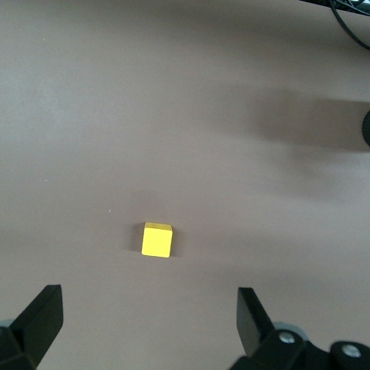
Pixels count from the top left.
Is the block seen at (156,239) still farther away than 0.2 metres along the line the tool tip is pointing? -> yes
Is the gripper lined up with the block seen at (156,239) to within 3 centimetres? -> no
